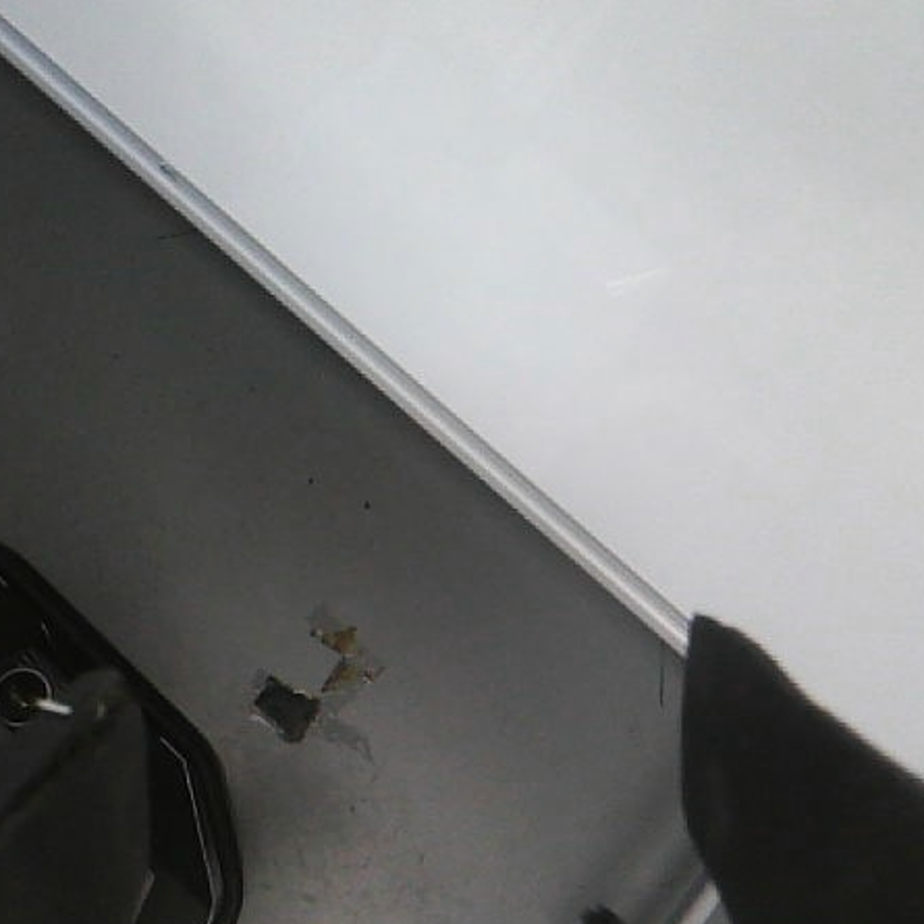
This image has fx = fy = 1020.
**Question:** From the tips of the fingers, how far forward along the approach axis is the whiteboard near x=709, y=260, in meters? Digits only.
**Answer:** 0.256

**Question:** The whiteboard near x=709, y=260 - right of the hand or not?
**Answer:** Yes

